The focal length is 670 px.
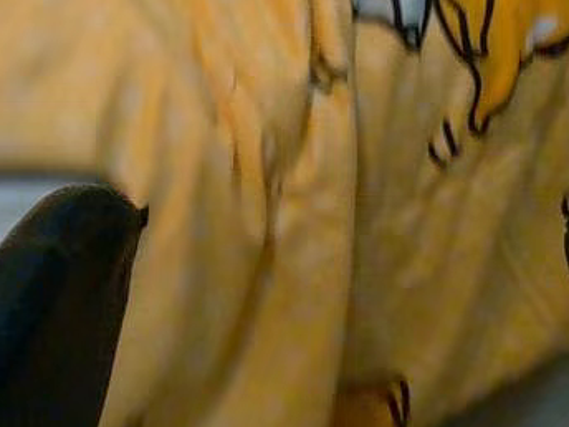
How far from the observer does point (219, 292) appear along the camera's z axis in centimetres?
32.8

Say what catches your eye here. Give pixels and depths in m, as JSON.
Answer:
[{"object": "hanging blanket", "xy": [277, 90], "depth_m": 0.332}]

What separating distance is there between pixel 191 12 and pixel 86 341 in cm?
28.1

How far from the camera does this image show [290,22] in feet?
1.140

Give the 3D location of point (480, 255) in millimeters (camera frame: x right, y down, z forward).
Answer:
(130, 28, 444)

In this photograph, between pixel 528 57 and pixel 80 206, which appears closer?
pixel 80 206

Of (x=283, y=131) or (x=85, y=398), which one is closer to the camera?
(x=85, y=398)

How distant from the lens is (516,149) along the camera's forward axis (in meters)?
0.437

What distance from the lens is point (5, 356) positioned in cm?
6.3

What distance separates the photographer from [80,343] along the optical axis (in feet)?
0.265

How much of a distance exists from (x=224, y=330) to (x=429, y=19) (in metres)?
0.214

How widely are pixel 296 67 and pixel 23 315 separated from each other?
28.6 centimetres

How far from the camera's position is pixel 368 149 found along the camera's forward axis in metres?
0.370

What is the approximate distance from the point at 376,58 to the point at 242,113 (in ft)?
0.300

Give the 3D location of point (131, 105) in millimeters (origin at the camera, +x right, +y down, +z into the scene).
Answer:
(-70, -50, 306)

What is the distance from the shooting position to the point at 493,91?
41.1 centimetres

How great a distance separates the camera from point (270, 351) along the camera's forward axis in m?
0.357
